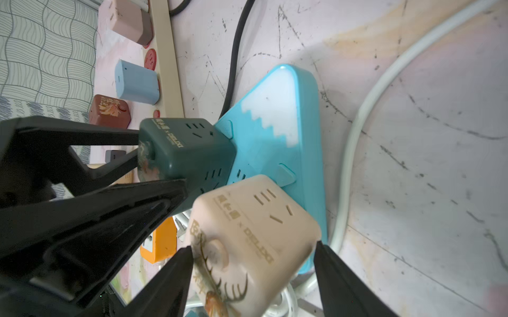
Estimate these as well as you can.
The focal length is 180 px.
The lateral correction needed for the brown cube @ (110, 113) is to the left.
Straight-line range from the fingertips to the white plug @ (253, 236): 2.2 cm.
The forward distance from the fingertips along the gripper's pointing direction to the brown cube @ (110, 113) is 28.3 cm.
